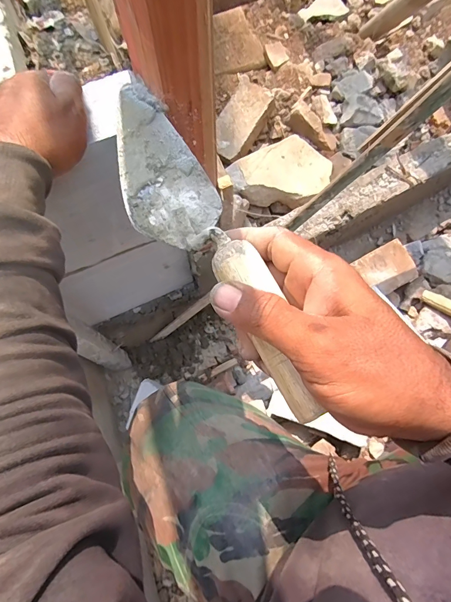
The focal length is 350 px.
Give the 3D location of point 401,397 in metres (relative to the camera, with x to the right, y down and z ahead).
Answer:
(0.084, 0.046, 0.168)

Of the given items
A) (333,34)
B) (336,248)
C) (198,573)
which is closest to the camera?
(198,573)

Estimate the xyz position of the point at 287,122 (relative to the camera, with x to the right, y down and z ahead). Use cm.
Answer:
(17.7, -51.0, 101.1)

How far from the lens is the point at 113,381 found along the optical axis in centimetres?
79.7

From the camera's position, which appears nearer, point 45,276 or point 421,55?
point 45,276

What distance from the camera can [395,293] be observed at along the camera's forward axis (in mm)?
889

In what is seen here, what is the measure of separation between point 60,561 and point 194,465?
0.673 ft

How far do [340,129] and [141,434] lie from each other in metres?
0.985

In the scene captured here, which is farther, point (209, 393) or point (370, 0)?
point (370, 0)

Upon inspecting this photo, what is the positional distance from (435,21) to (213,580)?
4.999ft

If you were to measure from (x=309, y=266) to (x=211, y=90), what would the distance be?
214 millimetres

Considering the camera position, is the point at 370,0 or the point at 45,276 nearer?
the point at 45,276

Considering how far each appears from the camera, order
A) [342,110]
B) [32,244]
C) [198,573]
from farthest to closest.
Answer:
[342,110], [198,573], [32,244]

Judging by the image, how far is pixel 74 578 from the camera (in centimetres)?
19.3

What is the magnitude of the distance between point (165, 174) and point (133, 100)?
64 mm

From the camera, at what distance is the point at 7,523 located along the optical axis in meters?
0.200

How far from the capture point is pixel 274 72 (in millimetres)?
1063

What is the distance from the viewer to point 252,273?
0.220 metres

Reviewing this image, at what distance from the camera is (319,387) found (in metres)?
0.175

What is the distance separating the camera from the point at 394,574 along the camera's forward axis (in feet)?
0.738

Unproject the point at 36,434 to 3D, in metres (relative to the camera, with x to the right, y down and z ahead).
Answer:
(-0.122, 0.086, 0.228)

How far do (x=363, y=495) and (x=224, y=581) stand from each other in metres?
0.167

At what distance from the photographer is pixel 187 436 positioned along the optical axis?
39.9 cm
